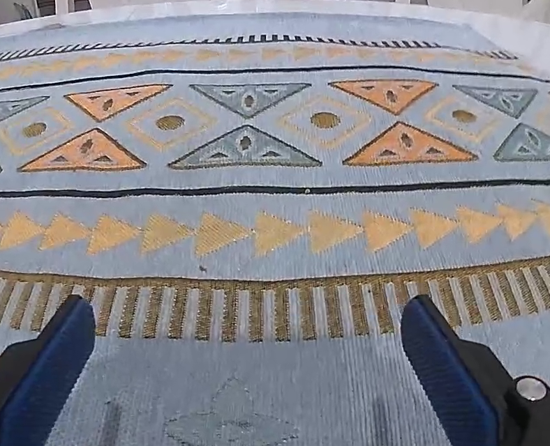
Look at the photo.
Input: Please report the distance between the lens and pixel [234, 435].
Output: Approx. 138 mm
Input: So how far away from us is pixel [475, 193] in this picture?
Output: Approx. 226 mm
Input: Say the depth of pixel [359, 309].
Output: Approx. 176 mm
